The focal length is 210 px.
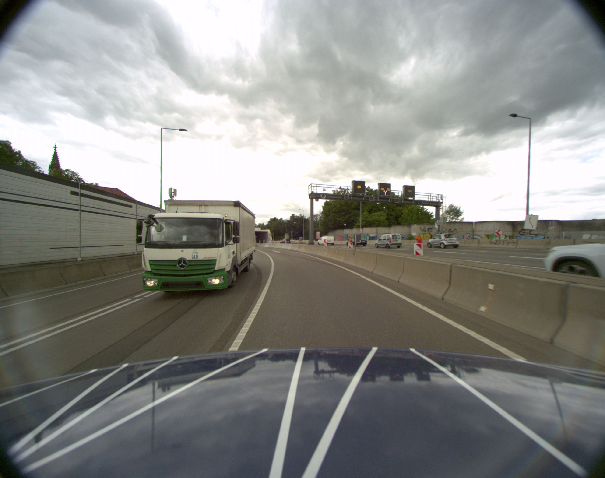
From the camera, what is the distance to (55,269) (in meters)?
9.01

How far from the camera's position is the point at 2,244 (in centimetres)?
823

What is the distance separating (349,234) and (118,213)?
162ft

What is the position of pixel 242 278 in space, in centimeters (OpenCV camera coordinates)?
(-278, 168, 971)

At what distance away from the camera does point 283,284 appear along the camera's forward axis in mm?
8017

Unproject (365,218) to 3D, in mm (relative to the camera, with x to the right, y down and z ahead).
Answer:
(14921, -5504, 51368)

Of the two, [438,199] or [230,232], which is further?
[438,199]

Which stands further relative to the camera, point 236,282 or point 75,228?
point 75,228

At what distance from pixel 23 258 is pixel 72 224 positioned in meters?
2.67

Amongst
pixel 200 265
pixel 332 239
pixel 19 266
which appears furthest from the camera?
pixel 332 239

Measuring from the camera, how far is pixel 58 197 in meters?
10.3

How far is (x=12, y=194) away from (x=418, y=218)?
173ft

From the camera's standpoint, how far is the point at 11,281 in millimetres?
7463

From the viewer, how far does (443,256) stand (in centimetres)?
1528

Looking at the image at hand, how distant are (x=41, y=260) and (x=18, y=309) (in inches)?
197

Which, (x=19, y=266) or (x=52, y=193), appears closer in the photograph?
(x=19, y=266)

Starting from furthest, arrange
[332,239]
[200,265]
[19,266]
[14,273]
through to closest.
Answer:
[332,239]
[19,266]
[14,273]
[200,265]

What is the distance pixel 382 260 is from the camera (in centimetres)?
820

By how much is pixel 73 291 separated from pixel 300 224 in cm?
7241

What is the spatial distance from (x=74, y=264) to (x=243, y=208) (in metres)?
10.2

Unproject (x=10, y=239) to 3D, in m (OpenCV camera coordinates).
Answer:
(-11.70, -0.07, 8.48)

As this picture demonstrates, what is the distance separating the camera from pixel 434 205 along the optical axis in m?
27.5

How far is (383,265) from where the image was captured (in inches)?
320
